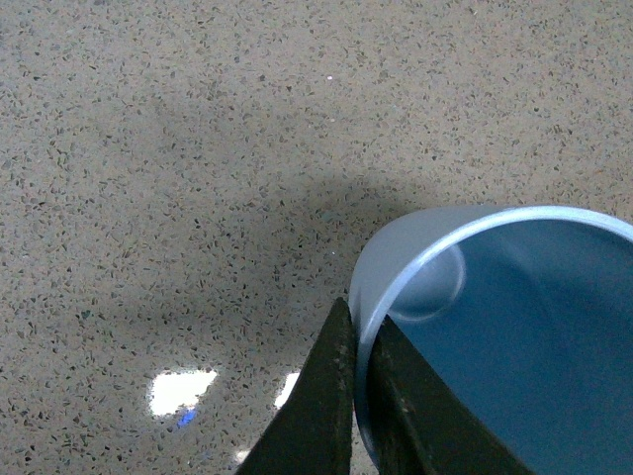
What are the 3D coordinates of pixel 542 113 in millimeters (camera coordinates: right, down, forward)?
(132, -76, 228)

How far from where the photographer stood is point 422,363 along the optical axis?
0.254ft

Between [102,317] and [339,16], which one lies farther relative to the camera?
[339,16]

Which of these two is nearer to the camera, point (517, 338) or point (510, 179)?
point (517, 338)

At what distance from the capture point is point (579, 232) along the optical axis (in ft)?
0.31

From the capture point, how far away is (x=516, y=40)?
0.23 metres

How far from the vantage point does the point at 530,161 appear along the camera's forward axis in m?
0.22

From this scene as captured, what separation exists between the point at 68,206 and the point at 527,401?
19.8 cm

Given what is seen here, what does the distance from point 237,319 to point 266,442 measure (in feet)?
0.42

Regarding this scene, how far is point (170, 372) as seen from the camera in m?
0.18

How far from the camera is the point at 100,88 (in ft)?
0.61

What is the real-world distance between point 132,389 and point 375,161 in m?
0.16

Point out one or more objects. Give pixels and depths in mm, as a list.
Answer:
- cup [495, 328]: 153 mm

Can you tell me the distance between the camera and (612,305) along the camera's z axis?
4.10 inches

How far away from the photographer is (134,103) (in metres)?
0.19

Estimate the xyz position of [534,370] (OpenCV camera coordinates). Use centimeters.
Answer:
(7.2, 4.2, 13.0)

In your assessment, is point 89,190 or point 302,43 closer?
point 89,190

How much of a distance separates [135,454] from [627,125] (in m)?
0.32
